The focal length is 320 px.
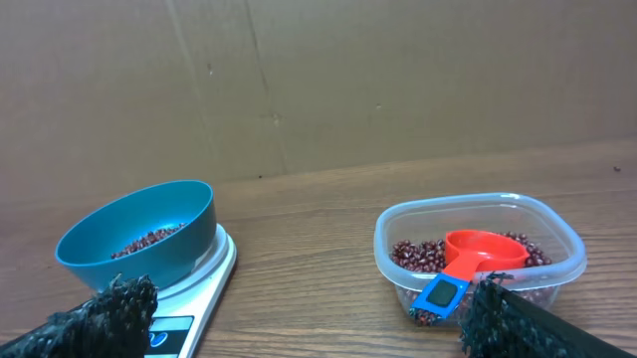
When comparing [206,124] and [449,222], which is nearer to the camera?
[449,222]

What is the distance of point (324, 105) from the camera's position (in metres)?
0.589

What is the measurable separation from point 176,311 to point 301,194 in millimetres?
286

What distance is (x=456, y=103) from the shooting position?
0.554 meters

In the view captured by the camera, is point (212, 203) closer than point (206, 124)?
Yes

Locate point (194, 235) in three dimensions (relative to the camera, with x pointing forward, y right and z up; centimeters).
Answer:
(33.6, -12.6, -6.0)

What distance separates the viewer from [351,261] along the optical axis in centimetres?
38.7

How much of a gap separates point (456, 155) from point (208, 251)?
18.09 inches

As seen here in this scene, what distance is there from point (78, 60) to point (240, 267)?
53.8 cm

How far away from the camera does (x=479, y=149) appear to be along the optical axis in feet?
1.913

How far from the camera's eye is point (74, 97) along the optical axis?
656 mm

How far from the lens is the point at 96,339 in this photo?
0.070 m

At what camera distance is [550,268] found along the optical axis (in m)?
0.230

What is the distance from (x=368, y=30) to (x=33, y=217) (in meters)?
0.806

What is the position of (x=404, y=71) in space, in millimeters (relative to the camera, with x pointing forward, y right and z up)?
(543, 150, 180)

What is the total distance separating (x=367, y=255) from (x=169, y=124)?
1.597 feet

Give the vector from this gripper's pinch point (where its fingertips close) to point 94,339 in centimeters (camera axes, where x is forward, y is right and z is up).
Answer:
(-2.5, -4.8, 0.0)

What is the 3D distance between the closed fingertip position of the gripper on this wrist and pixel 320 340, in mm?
233

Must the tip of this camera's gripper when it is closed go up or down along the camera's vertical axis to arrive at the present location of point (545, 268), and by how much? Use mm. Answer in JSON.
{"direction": "down", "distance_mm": 31}

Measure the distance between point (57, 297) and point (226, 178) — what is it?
342 millimetres

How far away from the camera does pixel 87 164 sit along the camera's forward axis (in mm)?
726

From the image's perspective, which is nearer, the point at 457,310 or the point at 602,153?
the point at 457,310

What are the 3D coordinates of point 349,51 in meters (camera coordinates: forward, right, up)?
(0.541, 0.057, 0.212)

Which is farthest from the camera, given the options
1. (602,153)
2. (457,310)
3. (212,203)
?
(602,153)

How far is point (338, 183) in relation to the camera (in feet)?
1.898

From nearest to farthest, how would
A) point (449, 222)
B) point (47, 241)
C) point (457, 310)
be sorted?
point (457, 310) → point (449, 222) → point (47, 241)

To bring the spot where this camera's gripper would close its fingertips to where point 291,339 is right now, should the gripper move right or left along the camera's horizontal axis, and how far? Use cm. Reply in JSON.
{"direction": "left", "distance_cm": 2.3}
